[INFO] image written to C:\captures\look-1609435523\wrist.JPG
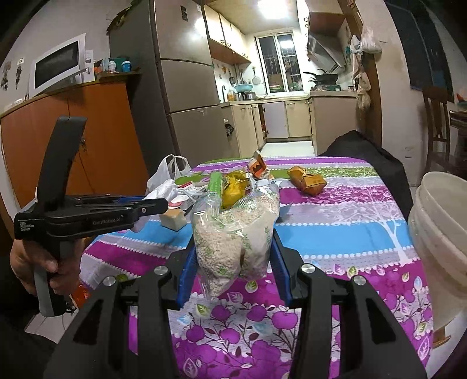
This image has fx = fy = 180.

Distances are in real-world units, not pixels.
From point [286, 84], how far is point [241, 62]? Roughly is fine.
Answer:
about 1.0m
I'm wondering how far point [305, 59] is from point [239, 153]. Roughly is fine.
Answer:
about 2.5m
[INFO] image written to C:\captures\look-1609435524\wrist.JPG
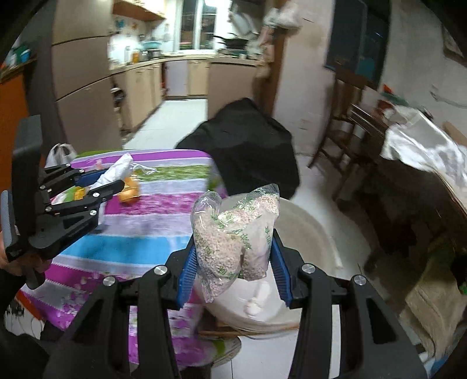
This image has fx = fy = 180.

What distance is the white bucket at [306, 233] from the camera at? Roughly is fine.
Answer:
about 0.3m
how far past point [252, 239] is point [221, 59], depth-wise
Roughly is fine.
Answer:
about 1.1m
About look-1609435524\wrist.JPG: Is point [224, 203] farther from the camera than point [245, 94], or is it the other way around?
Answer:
point [245, 94]
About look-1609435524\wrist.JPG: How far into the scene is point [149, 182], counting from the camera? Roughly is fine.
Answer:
about 0.4m
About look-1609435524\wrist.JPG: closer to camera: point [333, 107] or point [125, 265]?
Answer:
point [125, 265]
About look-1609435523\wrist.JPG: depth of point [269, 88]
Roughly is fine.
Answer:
about 3.1m
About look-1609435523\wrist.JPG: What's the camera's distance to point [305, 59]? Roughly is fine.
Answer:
about 2.5m
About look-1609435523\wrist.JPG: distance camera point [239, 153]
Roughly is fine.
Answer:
about 1.9m
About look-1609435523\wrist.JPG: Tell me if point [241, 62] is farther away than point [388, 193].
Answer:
yes
